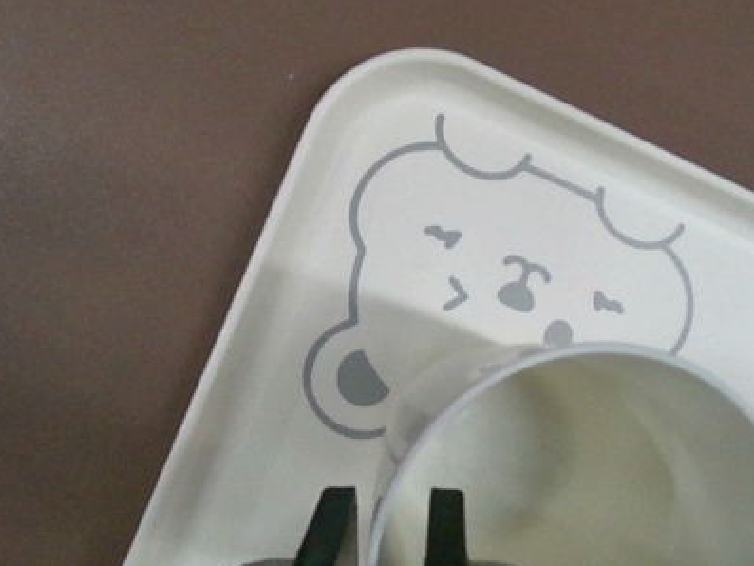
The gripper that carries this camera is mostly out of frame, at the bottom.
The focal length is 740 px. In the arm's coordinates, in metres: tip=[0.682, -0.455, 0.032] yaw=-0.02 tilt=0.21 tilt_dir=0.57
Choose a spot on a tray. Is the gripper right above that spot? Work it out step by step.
Tray: at (445, 187)
Spot straight below the gripper: (390, 558)
Gap right in the image: about 0.019 m
Gap up in the image: about 0.088 m
Image right, in the arm's axes = (cos(yaw), sin(yaw)) = (cos(-0.02), sin(-0.02)) = (1.000, -0.020)
Image up, in the arm's axes = (-sin(yaw), cos(yaw)) = (0.020, 1.000)
Move = gap right * image right + gap up * image up = 0.019 * (1.000, -0.020) + 0.088 * (0.020, 1.000) = (0.021, 0.088) m
Goal = tip + move = (0.682, -0.455) + (0.021, 0.088) = (0.703, -0.367) m
Length of the move = sqrt(0.021^2 + 0.088^2) = 0.090 m
Lined up (within 0.02 m)? 0.090 >= 0.02, so no
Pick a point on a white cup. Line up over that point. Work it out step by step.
White cup: at (610, 470)
Spot straight below the gripper: (390, 558)
Gap right in the image: about 0.059 m
Gap up in the image: about 0.013 m
Image right, in the arm's axes = (cos(yaw), sin(yaw)) = (cos(-0.02), sin(-0.02)) = (1.000, -0.020)
Image up, in the arm's axes = (-sin(yaw), cos(yaw)) = (0.020, 1.000)
Move = gap right * image right + gap up * image up = 0.059 * (1.000, -0.020) + 0.013 * (0.020, 1.000) = (0.059, 0.012) m
Goal = tip + move = (0.682, -0.455) + (0.059, 0.012) = (0.741, -0.443) m
Length of the move = sqrt(0.059^2 + 0.012^2) = 0.060 m
Lined up before the move (within 0.02 m)? 0.060 >= 0.02, so no
